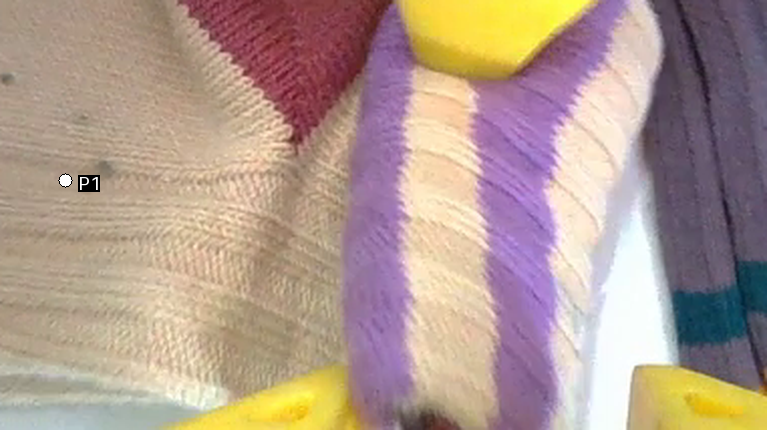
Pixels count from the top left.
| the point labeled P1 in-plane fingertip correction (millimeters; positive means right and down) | [-64, -13] |
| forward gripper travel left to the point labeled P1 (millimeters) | 31 |
